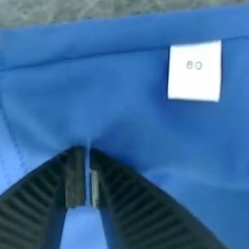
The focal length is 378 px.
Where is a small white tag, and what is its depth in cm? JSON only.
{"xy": [194, 70], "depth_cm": 10.9}
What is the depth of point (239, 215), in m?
0.127
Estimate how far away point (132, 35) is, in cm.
10.7
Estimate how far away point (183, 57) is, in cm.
10.8
